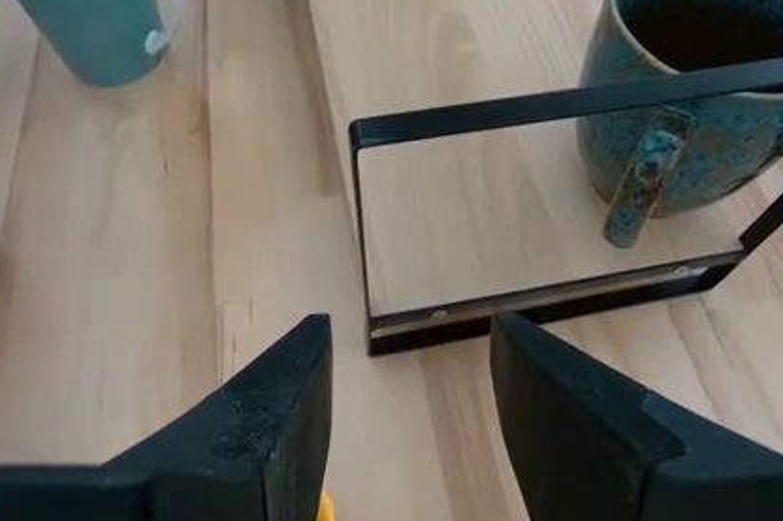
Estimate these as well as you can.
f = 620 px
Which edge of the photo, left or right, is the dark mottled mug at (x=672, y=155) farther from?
left
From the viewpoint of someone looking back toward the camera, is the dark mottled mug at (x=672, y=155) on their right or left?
left
